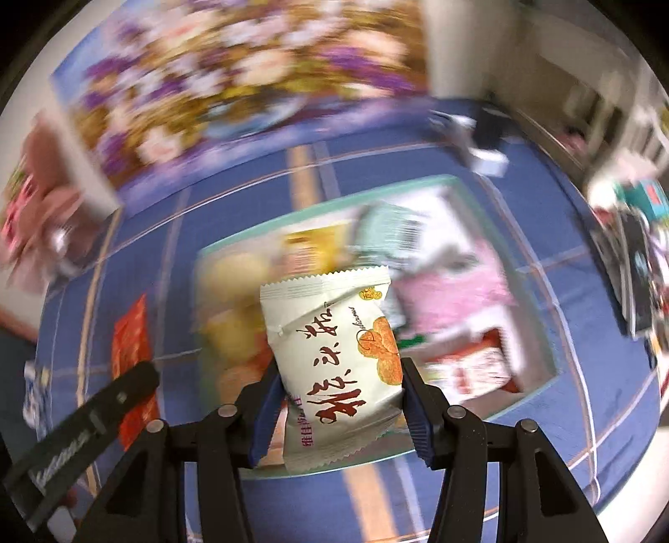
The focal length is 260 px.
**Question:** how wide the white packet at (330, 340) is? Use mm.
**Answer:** approx. 49 millimetres

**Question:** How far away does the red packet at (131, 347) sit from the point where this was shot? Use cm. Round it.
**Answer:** approx. 12 centimetres

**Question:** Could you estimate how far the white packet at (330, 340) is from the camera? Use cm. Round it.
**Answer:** approx. 10 centimetres

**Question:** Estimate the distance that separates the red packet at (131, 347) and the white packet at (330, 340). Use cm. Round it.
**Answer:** approx. 14 centimetres

